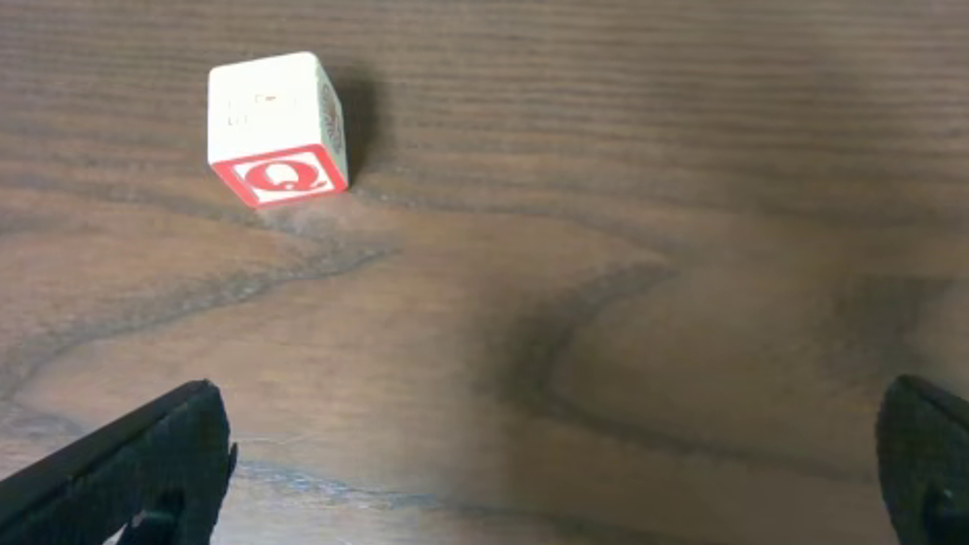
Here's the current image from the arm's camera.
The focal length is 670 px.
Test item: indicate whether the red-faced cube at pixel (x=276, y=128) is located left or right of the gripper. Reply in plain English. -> Relative to my fingers, the red-faced cube at pixel (x=276, y=128) is on my left.
